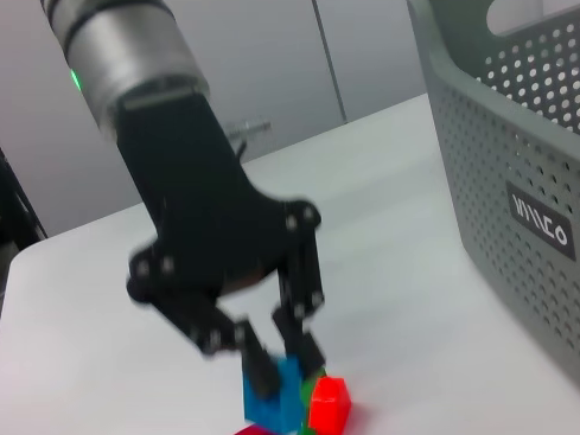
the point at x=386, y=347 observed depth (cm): 44.9
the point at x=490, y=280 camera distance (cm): 45.1
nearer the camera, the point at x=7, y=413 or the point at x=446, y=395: point at x=446, y=395
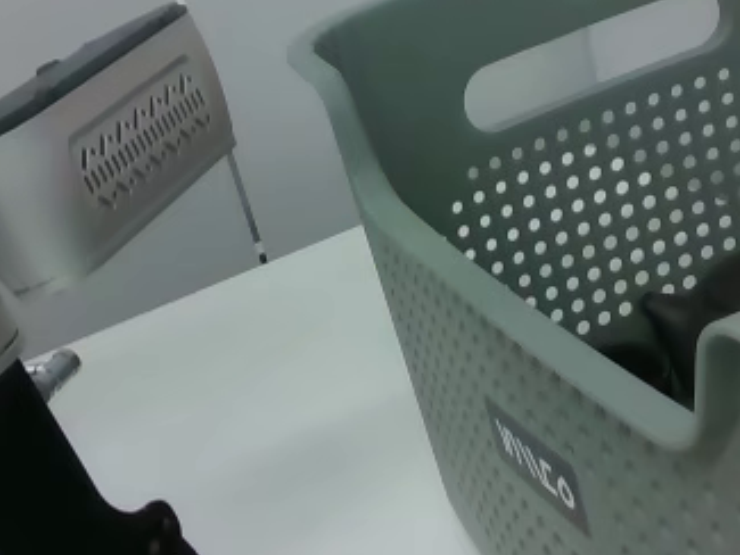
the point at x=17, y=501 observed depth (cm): 36.6
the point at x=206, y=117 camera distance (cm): 38.5
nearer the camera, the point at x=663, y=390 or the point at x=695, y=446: point at x=695, y=446
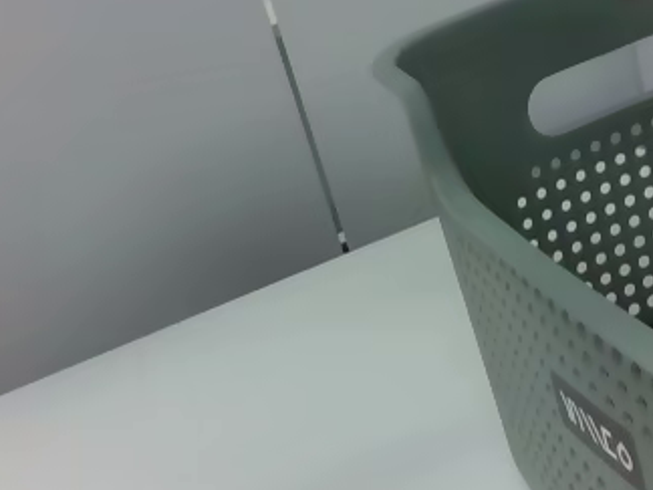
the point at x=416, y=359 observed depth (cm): 65.2
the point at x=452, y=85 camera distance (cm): 50.0
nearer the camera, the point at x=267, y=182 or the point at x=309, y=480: point at x=309, y=480
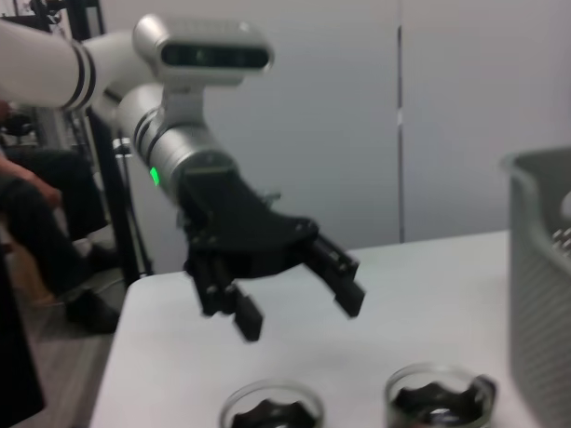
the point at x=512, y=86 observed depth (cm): 78.4
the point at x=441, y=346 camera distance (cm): 53.9
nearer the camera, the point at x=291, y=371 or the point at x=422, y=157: point at x=291, y=371
